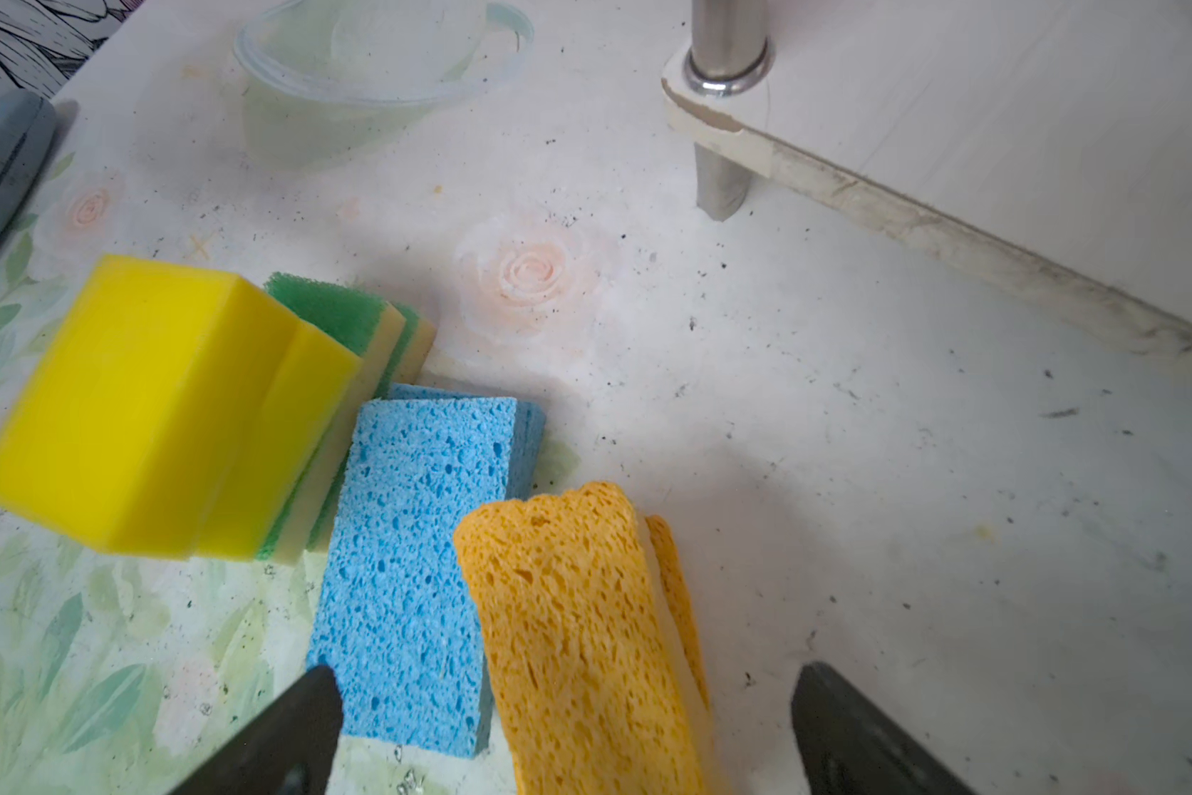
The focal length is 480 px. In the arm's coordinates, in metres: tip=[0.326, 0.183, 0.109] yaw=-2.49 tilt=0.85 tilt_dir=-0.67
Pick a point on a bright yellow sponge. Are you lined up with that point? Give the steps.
Bright yellow sponge: at (146, 414)
Spot straight below the gripper: (599, 669)
Offset right in the picture ≈ -0.128 m
Offset up in the picture ≈ 0.066 m
Picture right, in the arm's axes = (cos(yaw), sin(yaw)) = (cos(-2.49), sin(-2.49)) = (-0.795, -0.606)
Picture up, in the arm's axes = (-sin(yaw), cos(yaw)) = (0.606, -0.795)
Move = offset right × picture right + offset up × picture up = -0.128 × (-0.795, -0.606) + 0.066 × (0.606, -0.795) = (0.142, 0.025) m
Goal = tip + move = (0.326, 0.183) + (0.142, 0.025) = (0.468, 0.208) m
Length of the move = √(0.142² + 0.025²) = 0.144 m
Lined up (within 0.02 m)? 0.144 ≥ 0.02, so no
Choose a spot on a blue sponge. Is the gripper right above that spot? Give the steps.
Blue sponge: at (445, 455)
Spot straight below the gripper: (599, 669)
Offset right in the picture ≈ -0.068 m
Offset up in the picture ≈ 0.069 m
Picture right, in the arm's axes = (cos(yaw), sin(yaw)) = (cos(-2.49), sin(-2.49)) = (-0.795, -0.606)
Picture up, in the arm's axes = (-sin(yaw), cos(yaw)) = (0.606, -0.795)
Move = offset right × picture right + offset up × picture up = -0.068 × (-0.795, -0.606) + 0.069 × (0.606, -0.795) = (0.096, -0.014) m
Goal = tip + move = (0.326, 0.183) + (0.096, -0.014) = (0.422, 0.169) m
Length of the move = √(0.096² + (-0.014)²) = 0.097 m
Lined up (within 0.02 m)? 0.097 ≥ 0.02, so no
